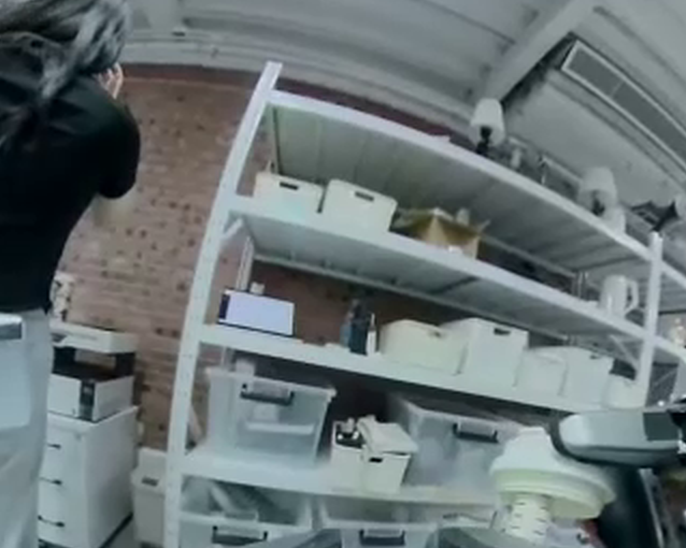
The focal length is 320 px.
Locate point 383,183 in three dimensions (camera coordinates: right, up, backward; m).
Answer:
(0.192, 0.444, -1.628)

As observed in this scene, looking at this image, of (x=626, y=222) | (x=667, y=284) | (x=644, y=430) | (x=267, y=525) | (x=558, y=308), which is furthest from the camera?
(x=626, y=222)

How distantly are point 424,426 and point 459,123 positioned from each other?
1.865m

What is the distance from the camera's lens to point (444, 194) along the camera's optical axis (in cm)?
156.7

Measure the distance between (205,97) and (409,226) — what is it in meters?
1.471

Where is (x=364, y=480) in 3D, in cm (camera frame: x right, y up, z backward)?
(5.5, -62.6, -86.0)

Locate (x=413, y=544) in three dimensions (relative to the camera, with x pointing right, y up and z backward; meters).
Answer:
(0.240, -0.966, -0.886)

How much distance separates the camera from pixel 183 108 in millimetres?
1847

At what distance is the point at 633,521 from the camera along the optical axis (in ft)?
0.433

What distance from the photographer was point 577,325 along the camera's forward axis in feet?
4.770

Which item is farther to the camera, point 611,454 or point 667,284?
point 667,284

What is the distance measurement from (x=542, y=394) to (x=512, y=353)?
23.1cm

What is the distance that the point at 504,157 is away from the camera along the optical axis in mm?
1932

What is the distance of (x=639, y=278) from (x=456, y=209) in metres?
1.271

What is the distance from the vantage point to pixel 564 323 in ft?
4.829

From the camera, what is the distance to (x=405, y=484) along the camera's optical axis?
0.925 m

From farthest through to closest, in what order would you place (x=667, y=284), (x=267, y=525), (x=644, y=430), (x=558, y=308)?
(x=667, y=284) → (x=558, y=308) → (x=267, y=525) → (x=644, y=430)

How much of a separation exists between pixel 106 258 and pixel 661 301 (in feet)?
11.256

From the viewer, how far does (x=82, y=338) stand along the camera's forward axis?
3.633ft

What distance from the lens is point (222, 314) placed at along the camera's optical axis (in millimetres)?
1223

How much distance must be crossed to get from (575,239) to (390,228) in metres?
1.033

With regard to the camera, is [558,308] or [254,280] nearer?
[558,308]

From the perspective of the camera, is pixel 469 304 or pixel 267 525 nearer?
pixel 267 525
